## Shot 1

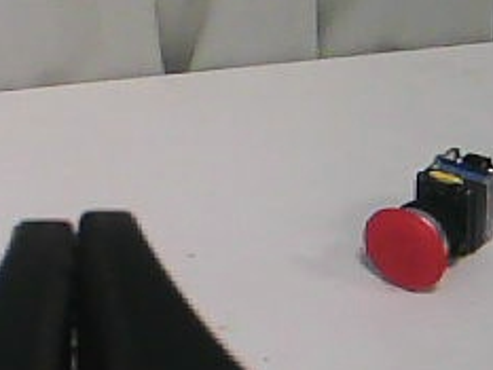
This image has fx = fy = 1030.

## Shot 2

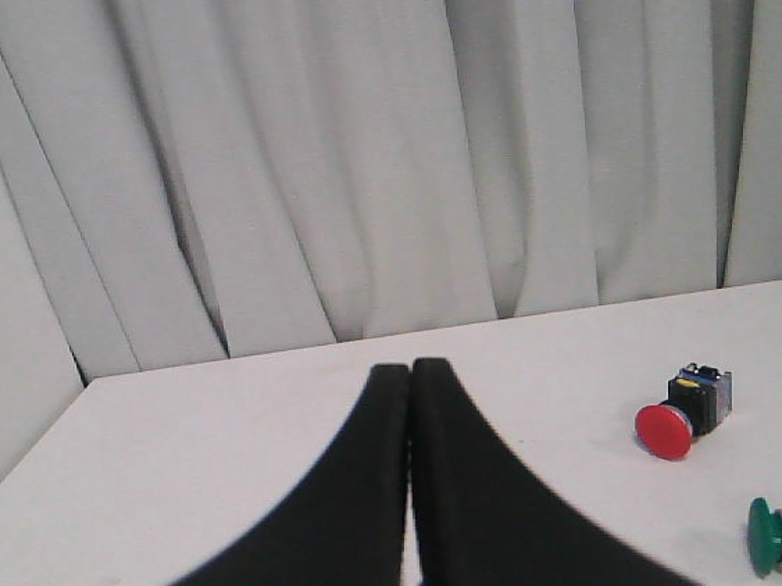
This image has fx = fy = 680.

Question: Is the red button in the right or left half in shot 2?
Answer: Right

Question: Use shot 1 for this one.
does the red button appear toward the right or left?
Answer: Right

